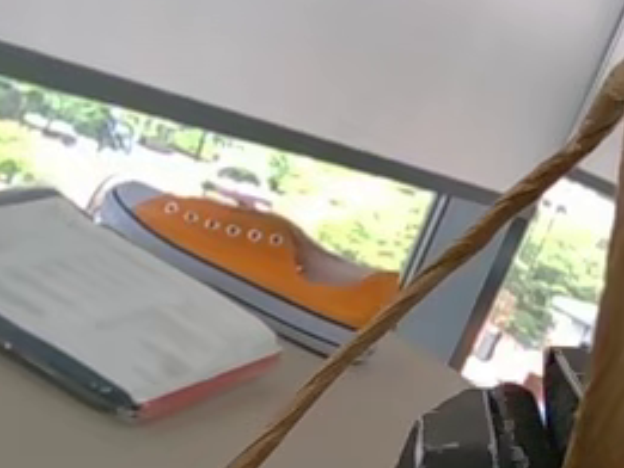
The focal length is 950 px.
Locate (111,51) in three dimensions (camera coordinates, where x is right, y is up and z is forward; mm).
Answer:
(-176, 161, 900)

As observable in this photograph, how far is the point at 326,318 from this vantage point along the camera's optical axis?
28.88 inches

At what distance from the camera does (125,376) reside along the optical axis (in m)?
0.524

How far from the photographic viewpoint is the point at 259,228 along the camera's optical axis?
0.784 meters

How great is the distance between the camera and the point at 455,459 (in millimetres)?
70

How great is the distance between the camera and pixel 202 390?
561mm

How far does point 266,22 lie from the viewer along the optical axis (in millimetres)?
1008

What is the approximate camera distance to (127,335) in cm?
56.8

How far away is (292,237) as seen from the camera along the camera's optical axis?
0.788 m

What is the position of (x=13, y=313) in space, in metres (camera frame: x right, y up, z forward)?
(-0.163, -0.045, 0.546)

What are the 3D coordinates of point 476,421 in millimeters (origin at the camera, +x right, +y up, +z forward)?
(13, -15, 75)

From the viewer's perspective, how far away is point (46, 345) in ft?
1.740
